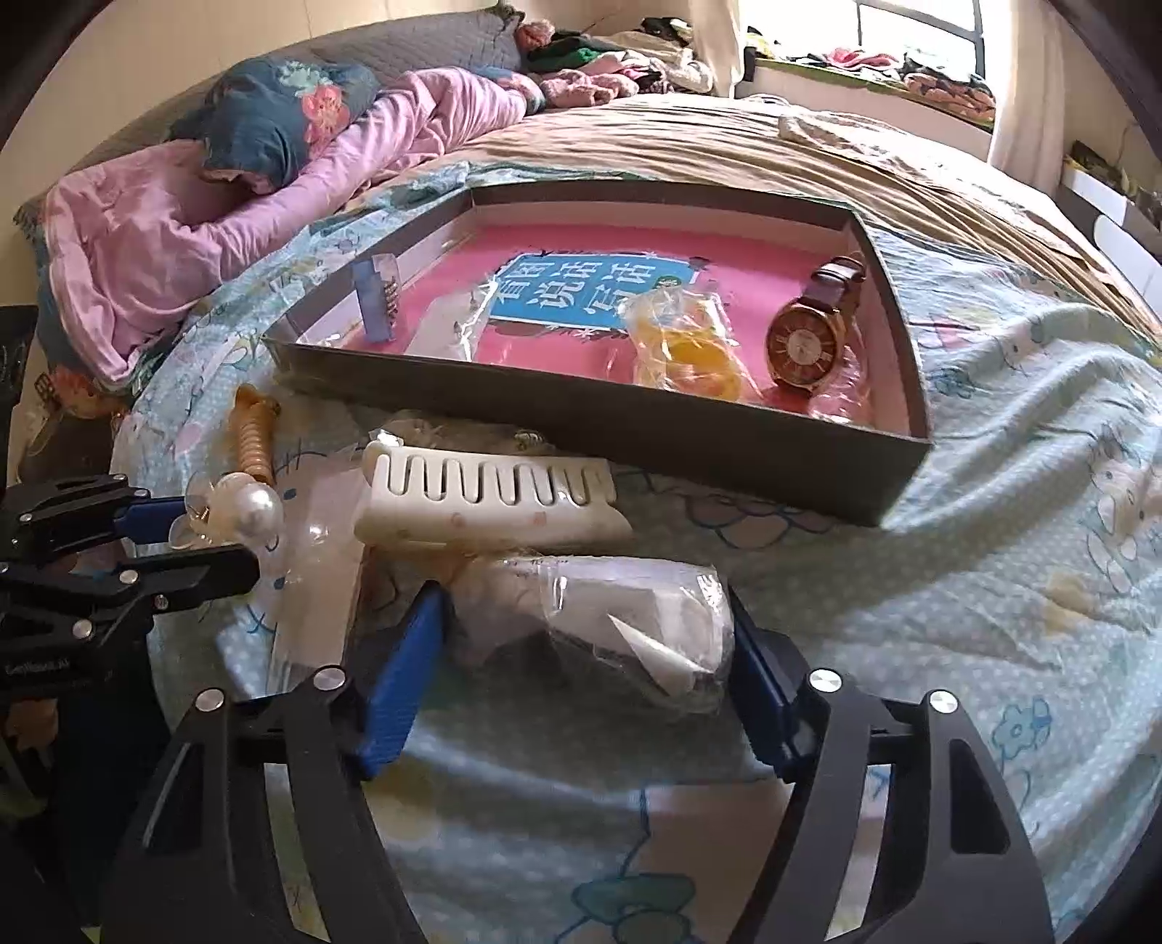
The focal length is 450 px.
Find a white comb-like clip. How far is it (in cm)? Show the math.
Pixel: (494, 494)
Edge pixels: (364, 495), (620, 513)
Span in pixels = sqrt((620 - 364)^2 + (513 - 495)^2) = 257 px
Actual span: about 6.7 cm
Distance from the camera = focal length * actual span / span in pixels = 450 * 6.7 / 257 = 11.7 cm
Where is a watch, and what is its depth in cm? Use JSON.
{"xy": [807, 342], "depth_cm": 15.0}
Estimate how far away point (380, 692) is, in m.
0.071
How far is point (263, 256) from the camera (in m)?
0.458
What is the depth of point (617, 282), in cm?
22.7
